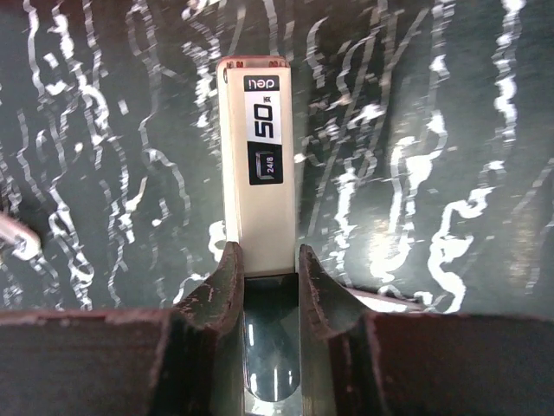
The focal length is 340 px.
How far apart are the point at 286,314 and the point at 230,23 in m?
0.19

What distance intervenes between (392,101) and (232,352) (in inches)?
7.26

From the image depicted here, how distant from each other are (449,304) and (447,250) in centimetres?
4.3

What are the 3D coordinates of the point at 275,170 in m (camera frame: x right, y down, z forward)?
(-0.002, -0.016, 0.131)

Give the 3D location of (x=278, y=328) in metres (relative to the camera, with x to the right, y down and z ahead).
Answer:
(-0.001, 0.049, 0.143)

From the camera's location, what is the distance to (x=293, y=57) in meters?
0.22

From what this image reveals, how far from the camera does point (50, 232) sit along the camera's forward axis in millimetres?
323

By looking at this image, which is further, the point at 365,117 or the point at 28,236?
the point at 28,236

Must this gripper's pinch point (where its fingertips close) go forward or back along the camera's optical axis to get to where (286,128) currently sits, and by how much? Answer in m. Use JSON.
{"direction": "back", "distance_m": 0.020}

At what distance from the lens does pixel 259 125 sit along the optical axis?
12.7 cm

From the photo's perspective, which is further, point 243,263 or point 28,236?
point 28,236

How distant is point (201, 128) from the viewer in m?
0.25

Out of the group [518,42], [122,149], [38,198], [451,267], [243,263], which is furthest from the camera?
[38,198]

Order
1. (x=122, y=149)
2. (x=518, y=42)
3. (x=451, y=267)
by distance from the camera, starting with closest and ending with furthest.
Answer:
(x=518, y=42) → (x=451, y=267) → (x=122, y=149)

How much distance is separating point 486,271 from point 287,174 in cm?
18.1

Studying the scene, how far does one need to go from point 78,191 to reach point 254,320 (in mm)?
239

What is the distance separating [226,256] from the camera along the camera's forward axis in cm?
12.8

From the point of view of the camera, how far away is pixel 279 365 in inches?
5.79

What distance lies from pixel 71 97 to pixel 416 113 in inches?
10.30

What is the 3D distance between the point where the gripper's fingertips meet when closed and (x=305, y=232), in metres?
0.11

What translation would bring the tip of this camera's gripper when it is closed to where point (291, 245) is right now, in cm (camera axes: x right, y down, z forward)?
(0.6, -0.6, -1.1)

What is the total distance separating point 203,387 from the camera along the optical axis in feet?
0.20

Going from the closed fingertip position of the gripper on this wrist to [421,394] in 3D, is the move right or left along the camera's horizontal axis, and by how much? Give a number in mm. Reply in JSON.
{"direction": "right", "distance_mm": 16}

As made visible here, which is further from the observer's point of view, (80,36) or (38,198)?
(38,198)

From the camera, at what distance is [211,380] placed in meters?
0.06

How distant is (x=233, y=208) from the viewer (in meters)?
0.13

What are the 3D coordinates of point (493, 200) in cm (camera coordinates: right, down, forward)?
(13.8, -0.7, 21.7)
